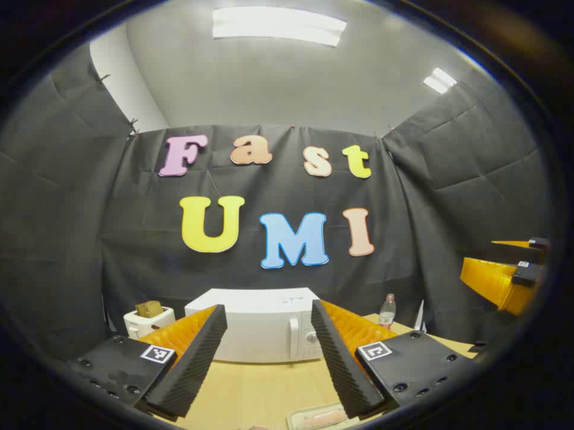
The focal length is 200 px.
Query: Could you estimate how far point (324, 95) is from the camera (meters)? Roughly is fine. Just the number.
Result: 2.12
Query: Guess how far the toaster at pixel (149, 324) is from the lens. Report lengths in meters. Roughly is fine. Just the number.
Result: 0.42
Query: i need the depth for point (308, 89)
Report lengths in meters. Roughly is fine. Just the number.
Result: 2.06
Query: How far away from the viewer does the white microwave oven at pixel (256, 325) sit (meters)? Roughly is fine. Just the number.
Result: 0.47
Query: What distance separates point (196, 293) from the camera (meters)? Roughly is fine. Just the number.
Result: 0.80
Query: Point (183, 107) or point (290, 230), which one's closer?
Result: point (290, 230)
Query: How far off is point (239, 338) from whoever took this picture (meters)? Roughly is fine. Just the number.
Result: 0.46
